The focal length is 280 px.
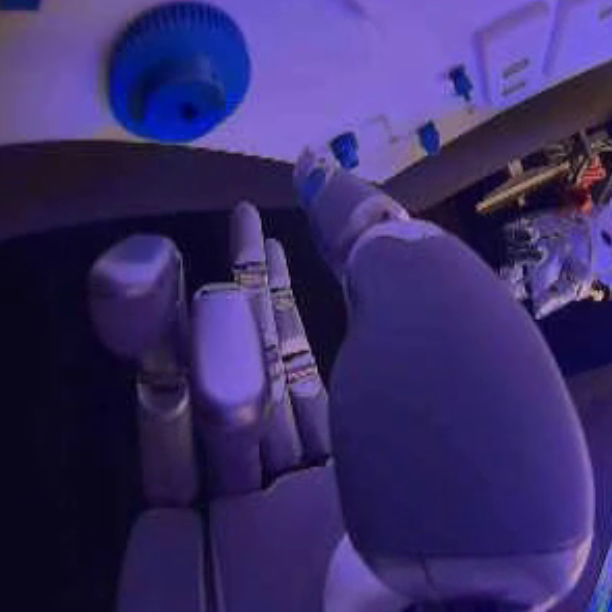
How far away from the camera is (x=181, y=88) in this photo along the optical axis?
8.5 cm

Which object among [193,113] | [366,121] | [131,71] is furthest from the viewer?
[366,121]

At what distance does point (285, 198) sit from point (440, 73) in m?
0.19

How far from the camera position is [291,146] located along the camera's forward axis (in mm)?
200

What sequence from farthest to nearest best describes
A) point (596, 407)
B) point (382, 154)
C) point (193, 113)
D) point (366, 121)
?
point (596, 407) > point (382, 154) > point (366, 121) > point (193, 113)

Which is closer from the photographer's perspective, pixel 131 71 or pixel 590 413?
pixel 131 71

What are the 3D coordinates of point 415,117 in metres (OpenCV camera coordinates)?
(0.094, -0.137, 0.214)

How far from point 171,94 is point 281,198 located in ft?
0.73

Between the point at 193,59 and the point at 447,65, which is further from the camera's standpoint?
the point at 447,65

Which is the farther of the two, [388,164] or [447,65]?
[388,164]

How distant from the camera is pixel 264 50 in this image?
0.357ft

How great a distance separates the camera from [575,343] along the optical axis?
1846 millimetres

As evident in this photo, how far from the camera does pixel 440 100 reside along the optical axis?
194 millimetres

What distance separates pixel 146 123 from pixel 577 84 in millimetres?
415

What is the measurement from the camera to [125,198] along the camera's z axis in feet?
0.57

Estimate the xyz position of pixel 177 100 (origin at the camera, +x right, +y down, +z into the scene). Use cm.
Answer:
(-5.1, -6.1, 9.0)

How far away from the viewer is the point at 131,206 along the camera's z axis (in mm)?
186

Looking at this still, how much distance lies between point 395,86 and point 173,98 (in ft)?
0.48

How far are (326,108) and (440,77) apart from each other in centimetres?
9.0

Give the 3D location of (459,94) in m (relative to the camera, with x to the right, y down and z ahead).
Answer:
(0.109, -0.128, 0.163)

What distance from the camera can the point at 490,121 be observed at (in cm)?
25.9

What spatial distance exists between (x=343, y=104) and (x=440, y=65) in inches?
2.87

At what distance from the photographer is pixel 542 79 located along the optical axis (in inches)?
6.68
